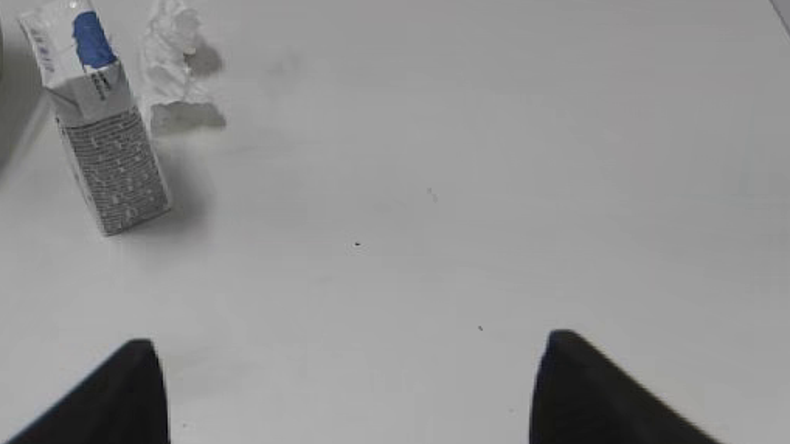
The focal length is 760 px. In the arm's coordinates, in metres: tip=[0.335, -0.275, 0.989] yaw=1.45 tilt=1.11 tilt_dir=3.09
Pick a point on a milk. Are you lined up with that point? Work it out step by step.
Milk: pixel (101, 114)
Spot straight below the gripper: below the picture
Offset right in the picture ≈ -0.124 m
Offset up in the picture ≈ 0.209 m
Picture right, in the arm's axes = (cos(yaw), sin(yaw)) = (cos(1.45), sin(1.45)) = (0.121, 0.993)
Picture up, in the arm's axes = (-sin(yaw), cos(yaw)) = (-0.993, 0.121)
Move = offset right · picture right + offset up · picture up = -0.124 · (0.121, 0.993) + 0.209 · (-0.993, 0.121) = (-0.223, -0.098) m
Goal = tip + move = (0.335, -0.275) + (-0.223, -0.098) = (0.112, -0.373) m
Length of the move = √((-0.223)² + (-0.098)²) = 0.244 m
Lined up (within 0.02 m)? 0.244 ≥ 0.02, so no
